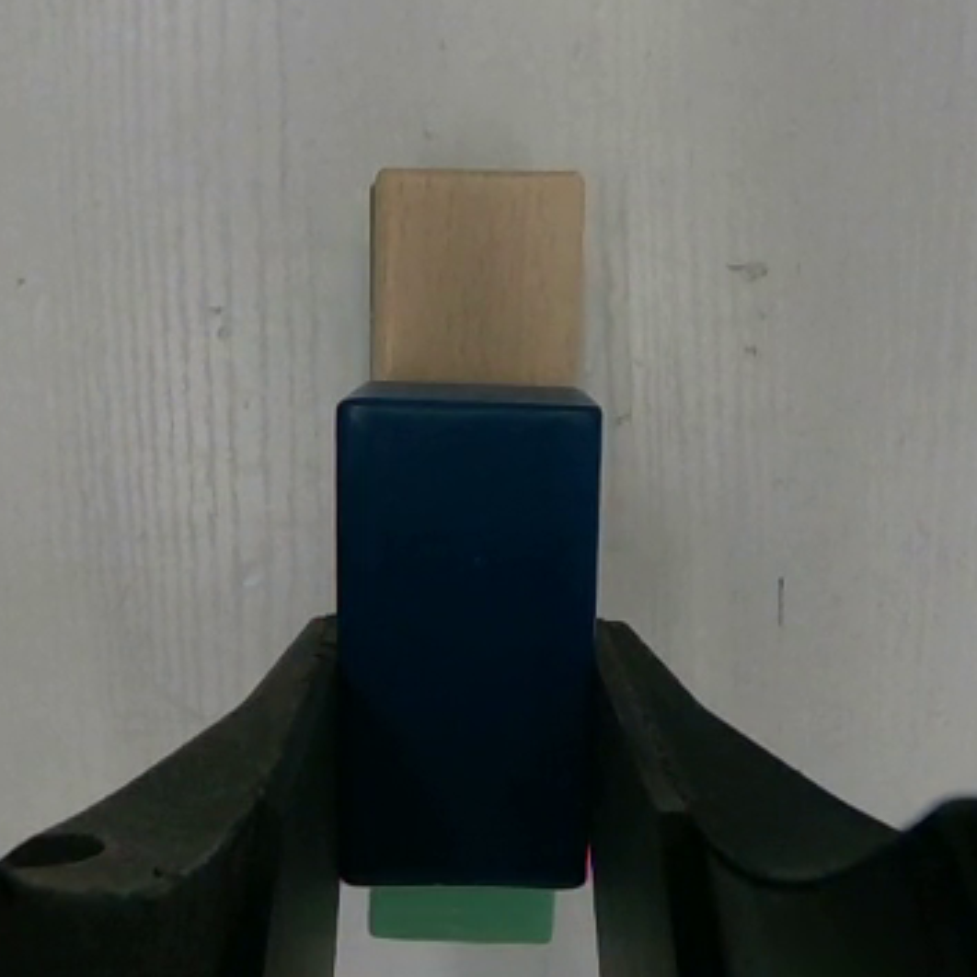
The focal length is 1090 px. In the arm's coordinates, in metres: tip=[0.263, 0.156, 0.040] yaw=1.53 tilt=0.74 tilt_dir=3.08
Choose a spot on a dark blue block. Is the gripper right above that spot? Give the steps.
Dark blue block: at (470, 608)
Where the gripper would land: (475, 616)
Gap right in the image ≈ 0.000 m
Gap up in the image ≈ 0.007 m
Image right, in the arm's axes = (cos(yaw), sin(yaw)) = (cos(1.53), sin(1.53)) = (0.041, 0.999)
Image up, in the arm's axes = (-sin(yaw), cos(yaw)) = (-0.999, 0.041)
Move = gap right × image right + gap up × image up = 0.000 × (0.041, 0.999) + 0.007 × (-0.999, 0.041) = (-0.007, 0.000) m
Target = tip + move = (0.263, 0.156) + (-0.007, 0.000) = (0.256, 0.156) m
Distance to move = √((-0.007)² + 0.000²) = 0.007 m
Lined up (within 0.02 m)? 0.007 < 0.02, so yes
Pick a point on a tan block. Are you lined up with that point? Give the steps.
Tan block: at (476, 271)
Where the gripper would land: (475, 616)
Gap right in the image ≈ 0.000 m
Gap up in the image ≈ 0.047 m
Image right, in the arm's axes = (cos(yaw), sin(yaw)) = (cos(1.53), sin(1.53)) = (0.041, 0.999)
Image up, in the arm's axes = (-sin(yaw), cos(yaw)) = (-0.999, 0.041)
Move = gap right × image right + gap up × image up = 0.000 × (0.041, 0.999) + 0.047 × (-0.999, 0.041) = (-0.047, 0.002) m
Target = tip + move = (0.263, 0.156) + (-0.047, 0.002) = (0.216, 0.158) m
Distance to move = √((-0.047)² + 0.002²) = 0.047 m
Lined up (within 0.02 m)? 0.047 ≥ 0.02, so no
